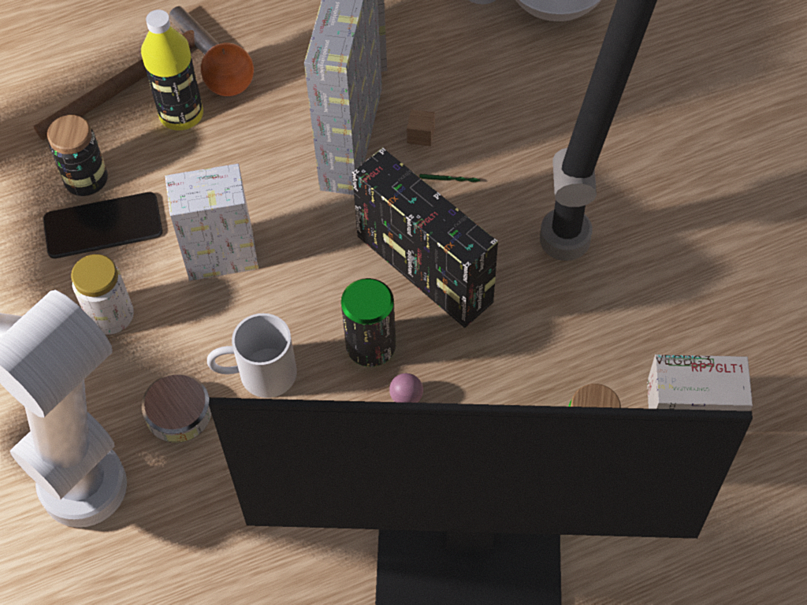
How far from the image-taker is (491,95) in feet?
6.71

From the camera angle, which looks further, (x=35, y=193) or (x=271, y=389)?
(x=35, y=193)

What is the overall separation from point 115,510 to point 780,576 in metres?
0.81

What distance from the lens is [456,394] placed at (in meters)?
1.80

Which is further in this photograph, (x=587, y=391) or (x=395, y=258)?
(x=395, y=258)

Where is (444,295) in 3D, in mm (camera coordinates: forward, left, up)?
(1831, -54, 9)

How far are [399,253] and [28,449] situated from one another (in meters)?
0.54

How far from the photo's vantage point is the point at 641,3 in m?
1.48

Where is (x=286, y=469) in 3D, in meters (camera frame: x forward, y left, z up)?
(1.460, 0.122, -0.174)

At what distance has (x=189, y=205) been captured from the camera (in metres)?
1.76

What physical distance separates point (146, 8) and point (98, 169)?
13.28 inches

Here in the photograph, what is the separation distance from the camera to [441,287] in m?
1.82

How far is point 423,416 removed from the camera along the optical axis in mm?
1338

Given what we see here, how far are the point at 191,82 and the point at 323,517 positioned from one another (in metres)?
0.70

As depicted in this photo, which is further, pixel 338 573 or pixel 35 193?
pixel 35 193

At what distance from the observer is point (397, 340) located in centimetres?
184.5

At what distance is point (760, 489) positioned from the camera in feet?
5.68

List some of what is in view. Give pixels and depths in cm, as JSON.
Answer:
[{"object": "box", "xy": [343, 88], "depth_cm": 175.8}]
